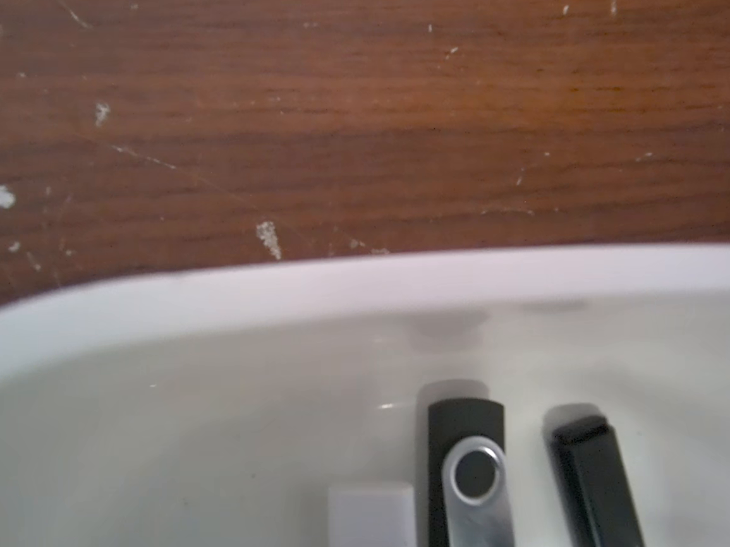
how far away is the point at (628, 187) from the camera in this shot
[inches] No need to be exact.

5 inches

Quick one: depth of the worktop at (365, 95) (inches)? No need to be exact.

5 inches

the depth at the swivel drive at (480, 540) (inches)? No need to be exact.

4 inches

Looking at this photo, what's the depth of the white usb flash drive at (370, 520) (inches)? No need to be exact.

3 inches

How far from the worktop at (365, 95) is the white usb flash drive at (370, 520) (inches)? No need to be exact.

4 inches

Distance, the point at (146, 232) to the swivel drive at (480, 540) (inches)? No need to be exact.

4 inches

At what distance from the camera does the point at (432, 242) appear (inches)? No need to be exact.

4 inches

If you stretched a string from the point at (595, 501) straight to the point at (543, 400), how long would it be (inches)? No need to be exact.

1 inch

